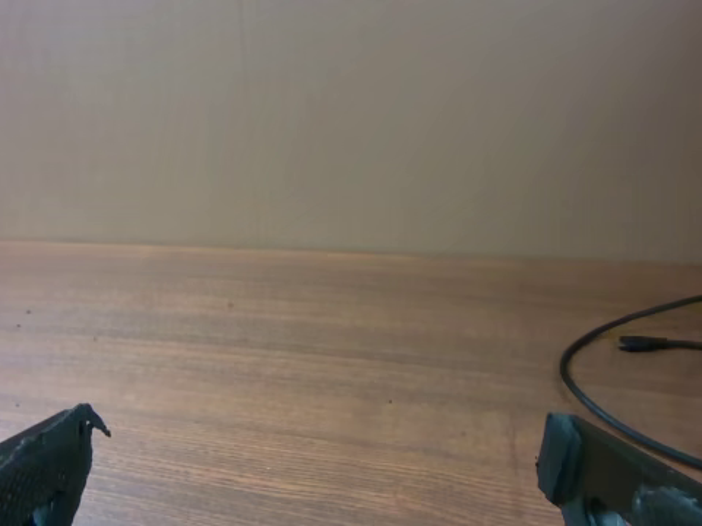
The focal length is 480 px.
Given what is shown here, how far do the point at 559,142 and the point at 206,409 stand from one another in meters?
0.48

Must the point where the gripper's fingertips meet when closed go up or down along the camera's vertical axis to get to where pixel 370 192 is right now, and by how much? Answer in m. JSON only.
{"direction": "up", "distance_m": 0.126}

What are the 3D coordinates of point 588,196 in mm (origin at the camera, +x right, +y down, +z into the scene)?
(283, -80, 581)

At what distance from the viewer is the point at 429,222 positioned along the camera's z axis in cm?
62.1

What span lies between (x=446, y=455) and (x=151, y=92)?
0.55m

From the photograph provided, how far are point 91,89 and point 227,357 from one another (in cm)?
42.5

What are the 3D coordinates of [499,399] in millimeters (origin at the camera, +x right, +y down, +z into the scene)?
(116, 107, 379)

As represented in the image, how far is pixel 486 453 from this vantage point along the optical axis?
0.33m

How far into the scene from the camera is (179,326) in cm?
48.1

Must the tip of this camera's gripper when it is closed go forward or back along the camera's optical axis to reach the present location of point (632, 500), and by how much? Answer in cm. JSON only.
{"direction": "back", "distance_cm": 2.2}

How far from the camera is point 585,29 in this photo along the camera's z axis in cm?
50.7

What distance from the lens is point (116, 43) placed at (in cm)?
57.2

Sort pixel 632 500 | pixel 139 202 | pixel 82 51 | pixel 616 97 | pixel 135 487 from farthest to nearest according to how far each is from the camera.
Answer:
pixel 139 202, pixel 82 51, pixel 616 97, pixel 135 487, pixel 632 500

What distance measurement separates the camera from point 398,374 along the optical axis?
0.41 m

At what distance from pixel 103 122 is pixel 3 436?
0.43 m

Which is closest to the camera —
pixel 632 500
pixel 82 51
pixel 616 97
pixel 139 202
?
pixel 632 500

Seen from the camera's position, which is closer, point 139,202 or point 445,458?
point 445,458

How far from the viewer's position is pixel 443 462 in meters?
0.32

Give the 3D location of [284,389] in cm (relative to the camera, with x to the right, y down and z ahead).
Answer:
(-5.6, 10.5, 39.1)

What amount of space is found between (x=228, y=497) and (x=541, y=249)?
0.48 m

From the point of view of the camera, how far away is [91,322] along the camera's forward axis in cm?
49.2

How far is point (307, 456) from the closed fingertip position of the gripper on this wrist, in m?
0.25

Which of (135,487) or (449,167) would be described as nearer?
(135,487)

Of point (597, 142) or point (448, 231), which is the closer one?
point (597, 142)

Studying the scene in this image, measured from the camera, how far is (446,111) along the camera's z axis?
560 mm

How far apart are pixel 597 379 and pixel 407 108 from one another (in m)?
0.35

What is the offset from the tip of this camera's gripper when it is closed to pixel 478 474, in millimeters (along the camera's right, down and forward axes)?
(89, 104, 221)
